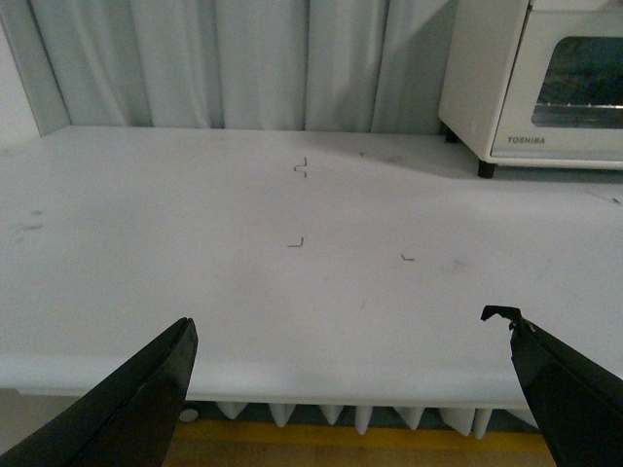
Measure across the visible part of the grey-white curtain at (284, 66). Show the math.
Physical size ≈ 62.4 cm
Edges: (53, 66), (444, 66)
Apparent size = 444 - 53 = 391 px
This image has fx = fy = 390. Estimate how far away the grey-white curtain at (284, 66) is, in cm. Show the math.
Depth = focal length · physical size / apparent size = 390 · 62.4 / 391 = 62.2 cm
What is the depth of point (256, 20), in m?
0.569
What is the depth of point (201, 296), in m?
0.312
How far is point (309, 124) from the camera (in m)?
0.661
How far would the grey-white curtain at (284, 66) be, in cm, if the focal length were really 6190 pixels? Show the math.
Depth = focal length · physical size / apparent size = 6190 · 62.4 / 391 = 987.9 cm
